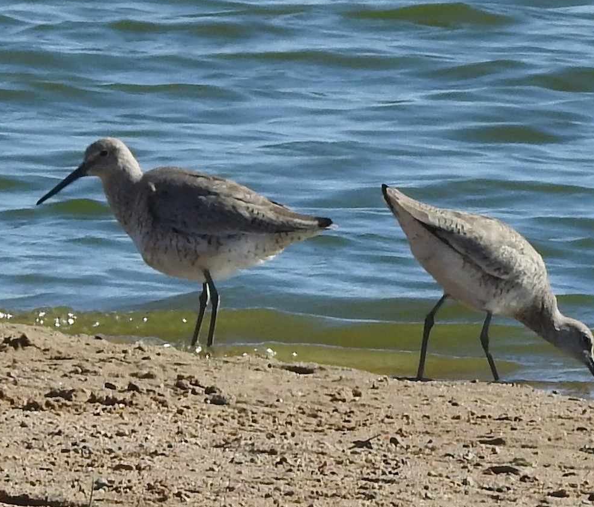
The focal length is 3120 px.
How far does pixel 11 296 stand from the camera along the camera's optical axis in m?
19.7

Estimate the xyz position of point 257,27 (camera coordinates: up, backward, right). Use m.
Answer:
(2.40, -33.13, -0.41)

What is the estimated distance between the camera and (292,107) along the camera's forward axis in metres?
28.7

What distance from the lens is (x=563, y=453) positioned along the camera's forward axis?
12.4m

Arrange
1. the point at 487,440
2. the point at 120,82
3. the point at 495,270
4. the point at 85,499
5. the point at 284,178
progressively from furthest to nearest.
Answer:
the point at 120,82 → the point at 284,178 → the point at 495,270 → the point at 487,440 → the point at 85,499

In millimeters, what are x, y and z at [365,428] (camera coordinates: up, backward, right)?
(-720, -12874, 283)

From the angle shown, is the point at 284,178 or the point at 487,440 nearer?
the point at 487,440

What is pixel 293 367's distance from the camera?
15.5m

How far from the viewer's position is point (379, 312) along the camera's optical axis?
65.1 feet

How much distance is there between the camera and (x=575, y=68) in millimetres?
30824

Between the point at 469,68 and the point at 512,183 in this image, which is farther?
the point at 469,68

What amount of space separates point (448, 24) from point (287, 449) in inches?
882

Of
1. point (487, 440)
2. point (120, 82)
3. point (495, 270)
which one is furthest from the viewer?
point (120, 82)

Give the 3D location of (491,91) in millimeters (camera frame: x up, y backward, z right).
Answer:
(1566, -30065, 1876)

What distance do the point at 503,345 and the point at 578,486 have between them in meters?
7.91

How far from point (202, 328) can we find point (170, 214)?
5.56ft

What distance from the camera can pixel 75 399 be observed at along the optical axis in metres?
12.8

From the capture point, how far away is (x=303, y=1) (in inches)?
1377

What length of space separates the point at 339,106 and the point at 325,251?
675 cm

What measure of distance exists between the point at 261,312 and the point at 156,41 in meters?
13.2

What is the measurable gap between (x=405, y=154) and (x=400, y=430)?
13766 millimetres

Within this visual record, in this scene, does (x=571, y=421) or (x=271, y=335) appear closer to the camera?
(x=571, y=421)

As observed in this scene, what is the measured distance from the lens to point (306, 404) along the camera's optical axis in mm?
13532
